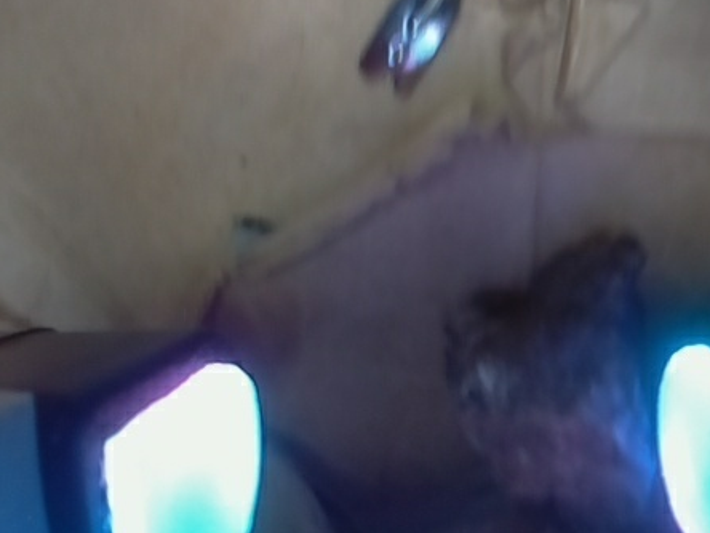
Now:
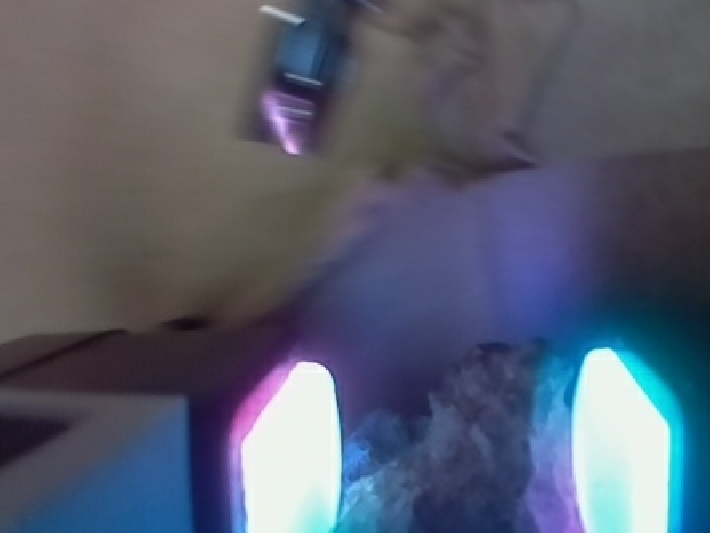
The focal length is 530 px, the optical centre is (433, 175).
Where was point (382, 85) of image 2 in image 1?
[481, 45]
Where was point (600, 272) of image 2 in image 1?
[629, 226]
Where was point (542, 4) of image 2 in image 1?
[620, 1]
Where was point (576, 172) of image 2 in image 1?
[624, 140]
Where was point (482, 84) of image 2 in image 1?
[561, 57]
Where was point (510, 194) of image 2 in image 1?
[568, 150]
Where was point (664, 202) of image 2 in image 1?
[690, 175]
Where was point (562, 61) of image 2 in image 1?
[627, 49]
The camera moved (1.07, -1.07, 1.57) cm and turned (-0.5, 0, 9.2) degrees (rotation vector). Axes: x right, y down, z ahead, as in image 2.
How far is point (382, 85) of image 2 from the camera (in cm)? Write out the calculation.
Same point in image 1: (481, 45)
Lens distortion: small
Corrected for the turn = (481, 45) rotated by (0.5, 0, -9.2) degrees = (459, 34)
Shift in x = 459 - 382 = 77 px
Pixels from centre = 459 - 433 = 26 px
Depth = (focal length * move right - pixels from centre * move ahead) / shift = (530 * 1.07 - 26 * 1.57) / 77 = (567.1 - 40.82) / 77 = 526.28 / 77 = 6.8 cm
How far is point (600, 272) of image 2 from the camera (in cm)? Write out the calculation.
Same point in image 1: (629, 226)
Lens distortion: small
Corrected for the turn = (629, 226) rotated by (0.5, 0, -9.2) degrees = (634, 189)
Shift in y = 189 - 272 = -83 px
Pixels from centre = 189 - 175 = 14 px
Depth = (focal length * move down - pixels from centre * move ahead) / shift = (530 * (-1.07) - 14 * 1.57) / (-83) = (-567.1 - 21.98) / (-83) = -589.08 / (-83) = 7.1 cm
